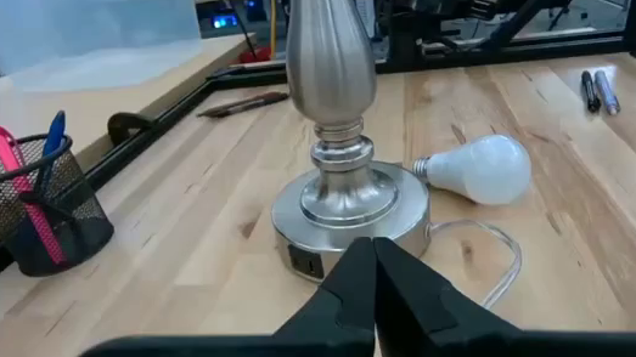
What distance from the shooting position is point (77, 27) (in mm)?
813

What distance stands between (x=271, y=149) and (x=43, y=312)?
0.283m

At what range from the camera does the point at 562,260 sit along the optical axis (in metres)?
0.264

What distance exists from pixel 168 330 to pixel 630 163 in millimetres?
417

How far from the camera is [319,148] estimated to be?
0.278m

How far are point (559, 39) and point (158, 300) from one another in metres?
0.732

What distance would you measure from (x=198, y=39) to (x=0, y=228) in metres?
0.792

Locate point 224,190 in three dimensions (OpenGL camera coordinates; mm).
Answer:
(-100, -13, -430)

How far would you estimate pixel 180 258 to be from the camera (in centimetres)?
34.0

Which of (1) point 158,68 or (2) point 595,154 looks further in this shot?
(1) point 158,68

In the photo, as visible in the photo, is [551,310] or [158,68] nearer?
[551,310]

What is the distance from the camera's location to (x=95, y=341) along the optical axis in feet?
0.901

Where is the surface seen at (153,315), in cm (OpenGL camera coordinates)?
(-11.9, -9.9, -28.7)

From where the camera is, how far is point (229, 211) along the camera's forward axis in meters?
0.391

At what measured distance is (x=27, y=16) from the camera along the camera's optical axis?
816 mm

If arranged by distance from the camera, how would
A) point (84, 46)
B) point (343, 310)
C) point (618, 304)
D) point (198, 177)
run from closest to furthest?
point (343, 310) → point (618, 304) → point (198, 177) → point (84, 46)

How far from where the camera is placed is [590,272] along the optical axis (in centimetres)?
25.0

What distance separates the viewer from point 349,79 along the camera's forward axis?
0.242 m

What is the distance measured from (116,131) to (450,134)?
0.478 m

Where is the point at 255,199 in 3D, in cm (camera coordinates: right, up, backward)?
(-6.2, -2.2, -40.1)

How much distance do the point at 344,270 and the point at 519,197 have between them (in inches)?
11.86

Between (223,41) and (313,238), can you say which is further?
(223,41)

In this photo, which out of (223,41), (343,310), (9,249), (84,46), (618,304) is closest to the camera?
(343,310)
